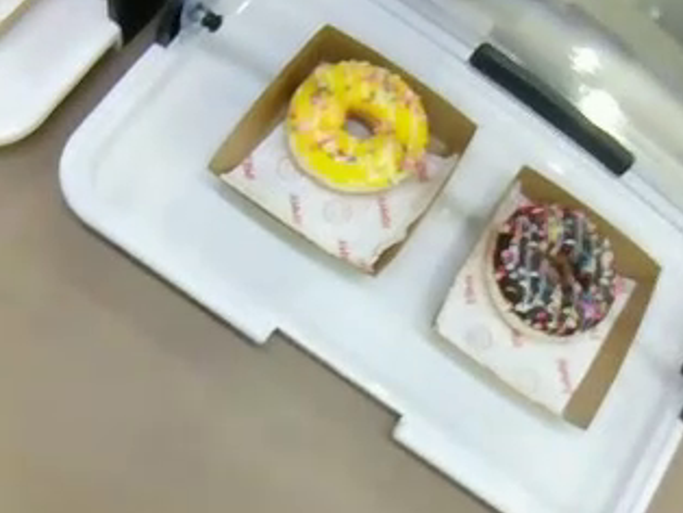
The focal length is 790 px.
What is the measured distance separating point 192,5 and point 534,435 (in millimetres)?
363

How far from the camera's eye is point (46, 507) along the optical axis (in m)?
0.444

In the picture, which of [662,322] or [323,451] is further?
[662,322]

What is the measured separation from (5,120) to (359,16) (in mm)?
265

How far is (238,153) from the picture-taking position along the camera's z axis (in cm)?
51.3

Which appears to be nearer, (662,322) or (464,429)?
(464,429)

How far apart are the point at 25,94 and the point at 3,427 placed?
0.222m

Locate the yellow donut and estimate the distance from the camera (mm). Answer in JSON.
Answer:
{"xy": [357, 122], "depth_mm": 537}

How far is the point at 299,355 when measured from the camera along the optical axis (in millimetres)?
504

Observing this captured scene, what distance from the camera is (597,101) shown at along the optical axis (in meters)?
0.371

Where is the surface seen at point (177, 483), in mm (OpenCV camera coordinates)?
(-102, 139, 465)

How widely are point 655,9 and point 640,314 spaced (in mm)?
1611

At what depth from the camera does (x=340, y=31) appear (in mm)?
534

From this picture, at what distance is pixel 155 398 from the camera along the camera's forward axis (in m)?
0.478

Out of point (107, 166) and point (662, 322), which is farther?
point (662, 322)

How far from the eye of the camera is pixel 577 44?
0.382 meters

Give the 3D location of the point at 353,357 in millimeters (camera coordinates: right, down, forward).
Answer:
(8, 65, 503)

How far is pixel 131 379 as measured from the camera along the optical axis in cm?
47.8
